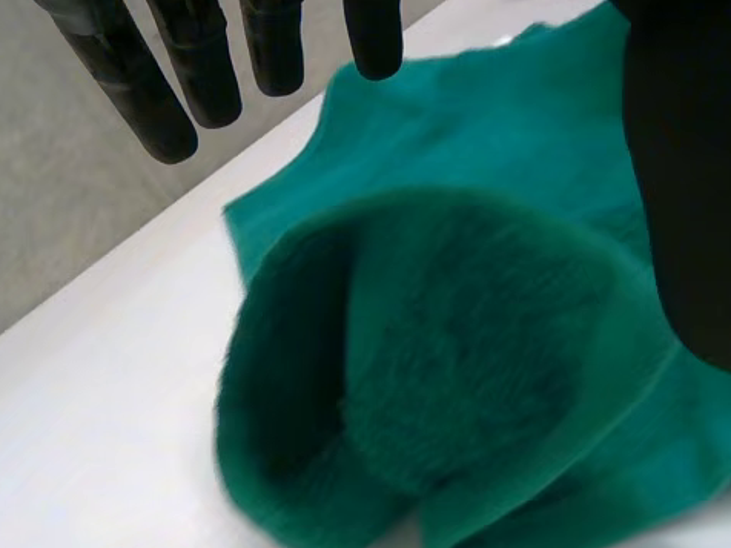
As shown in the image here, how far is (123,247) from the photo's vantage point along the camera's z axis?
626mm

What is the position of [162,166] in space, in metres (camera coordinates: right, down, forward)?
(-0.228, -0.121, 0.687)

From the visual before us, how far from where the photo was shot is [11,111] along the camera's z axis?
0.592 m

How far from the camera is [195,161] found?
0.710m

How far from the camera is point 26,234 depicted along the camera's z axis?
61.7 centimetres

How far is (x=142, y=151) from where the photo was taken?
26.45 inches

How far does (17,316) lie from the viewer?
621mm

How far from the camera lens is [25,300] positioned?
24.57 inches

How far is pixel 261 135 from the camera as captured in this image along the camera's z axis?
754mm

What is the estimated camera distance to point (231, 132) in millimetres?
731
